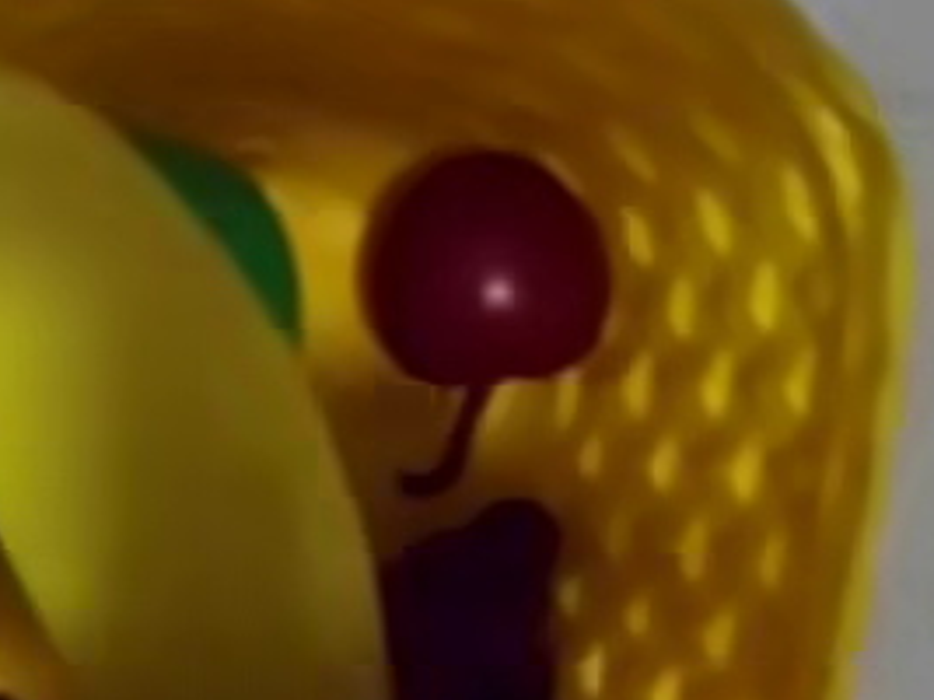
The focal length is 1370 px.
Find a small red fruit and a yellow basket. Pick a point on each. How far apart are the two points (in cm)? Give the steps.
Small red fruit: at (487, 264), depth ≈ 23.6 cm
Yellow basket: at (767, 99), depth ≈ 19.6 cm
Difference in the image plane ≈ 4.4 cm
Depth difference = 23.6 - 19.6 = 4.0 cm
Total distance = √(difference in the image plane² + depth difference²) = √(4.4² + 4.0²) = 5.9 cm
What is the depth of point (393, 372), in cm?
26.7
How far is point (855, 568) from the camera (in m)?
0.20
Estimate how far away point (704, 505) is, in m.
0.23
